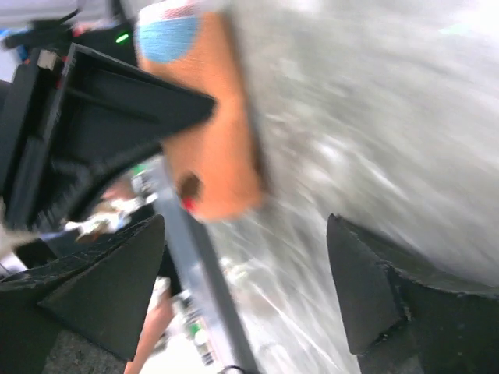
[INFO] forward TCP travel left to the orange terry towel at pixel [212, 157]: 4.8 centimeters
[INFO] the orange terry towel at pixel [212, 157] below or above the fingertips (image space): Above
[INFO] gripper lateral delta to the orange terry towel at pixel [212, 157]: Left by 2.1 centimeters
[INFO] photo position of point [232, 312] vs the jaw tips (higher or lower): Lower
